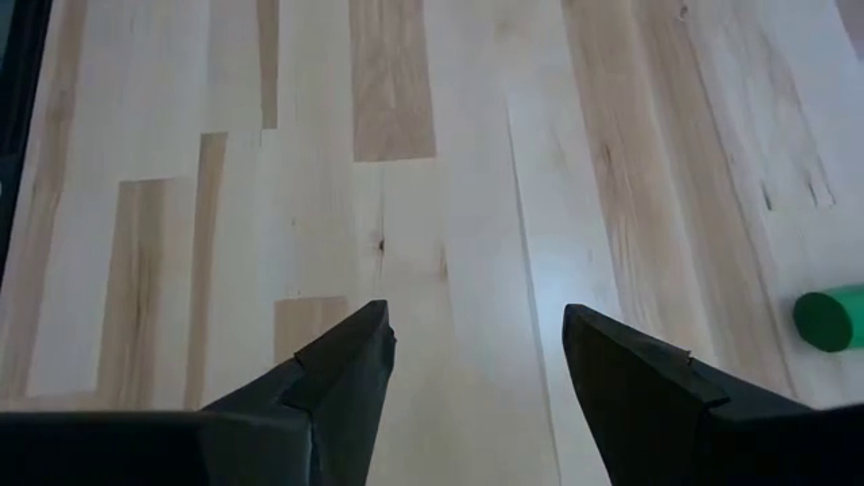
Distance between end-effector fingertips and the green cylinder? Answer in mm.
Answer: 199
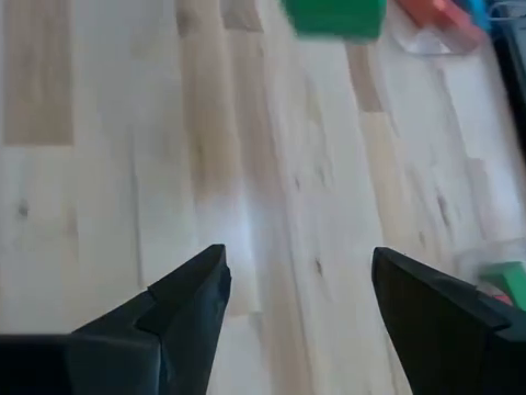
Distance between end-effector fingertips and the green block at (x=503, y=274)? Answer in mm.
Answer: 319
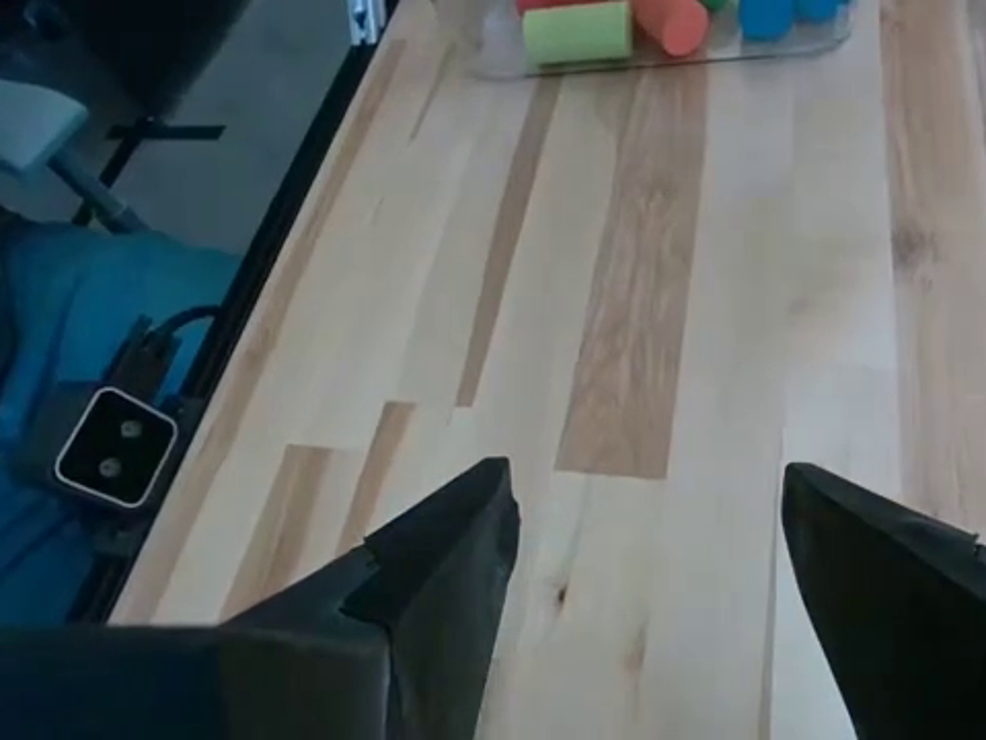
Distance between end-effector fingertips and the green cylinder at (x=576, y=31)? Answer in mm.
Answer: 339
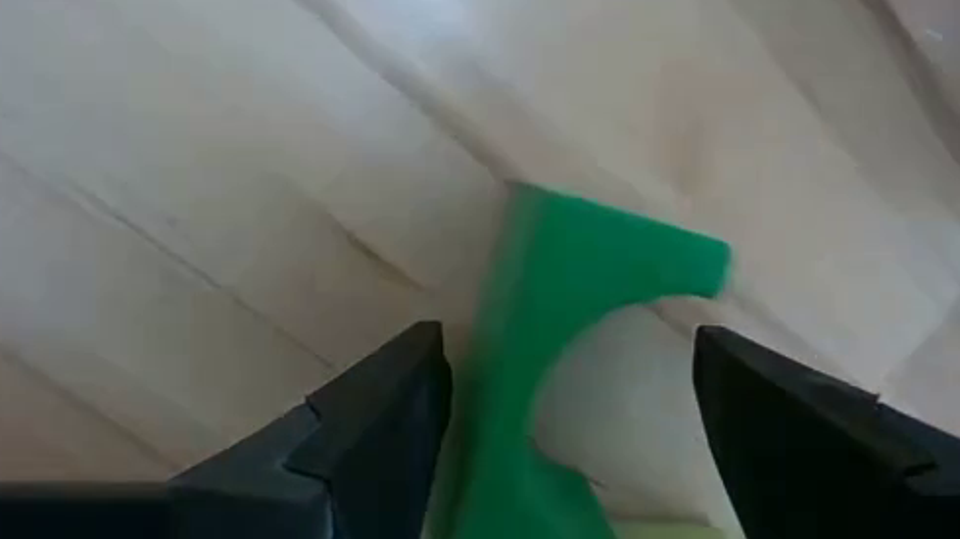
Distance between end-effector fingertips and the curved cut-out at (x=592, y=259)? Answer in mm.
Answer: 28
